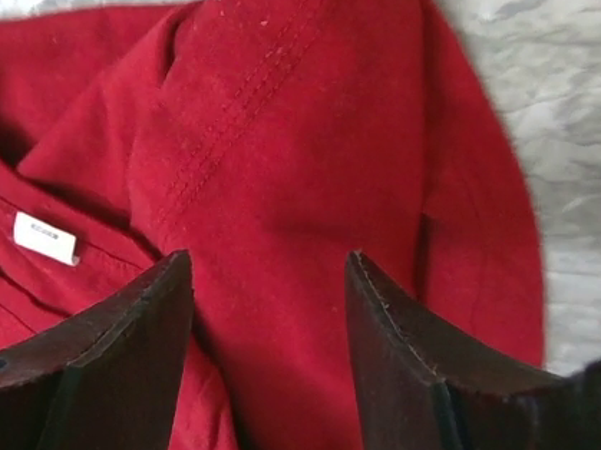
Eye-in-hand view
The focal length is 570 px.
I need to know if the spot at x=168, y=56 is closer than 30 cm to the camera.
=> yes
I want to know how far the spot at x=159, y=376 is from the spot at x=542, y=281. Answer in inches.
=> 5.0 in
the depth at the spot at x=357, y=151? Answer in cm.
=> 16.0 cm
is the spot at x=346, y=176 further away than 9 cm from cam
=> yes
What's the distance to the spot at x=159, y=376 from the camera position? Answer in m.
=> 0.113 m
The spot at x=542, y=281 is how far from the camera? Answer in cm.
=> 18.2 cm
